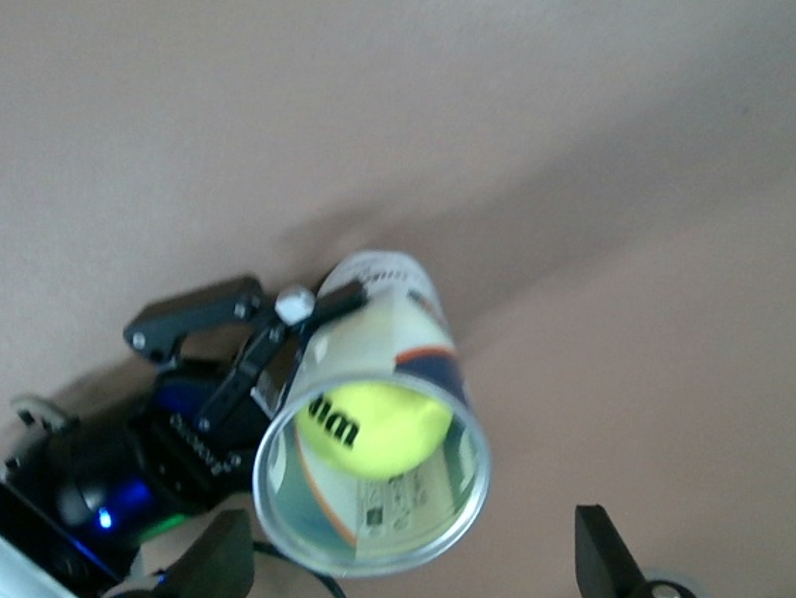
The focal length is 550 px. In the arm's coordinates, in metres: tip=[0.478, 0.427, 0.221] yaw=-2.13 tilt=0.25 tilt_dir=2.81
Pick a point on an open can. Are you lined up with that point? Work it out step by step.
Open can: pixel (370, 437)
Spot straight below the gripper: (413, 410)
Offset right in the image ≈ -0.018 m
Offset up in the image ≈ -0.011 m
Image right, in the arm's axes = (cos(yaw), sin(yaw)) = (cos(-2.13), sin(-2.13)) = (-0.531, -0.848)
Image up, in the arm's axes = (-sin(yaw), cos(yaw)) = (0.848, -0.531)
Move = offset right · image right + offset up · image up = -0.018 · (-0.531, -0.848) + (-0.011) · (0.848, -0.531) = (0.000, 0.021) m
Goal = tip + move = (0.478, 0.427) + (0.000, 0.021) = (0.478, 0.448) m
Length of the move = √(0.000² + 0.021²) = 0.021 m
Lined up (within 0.02 m)? 0.021 ≥ 0.02, so no
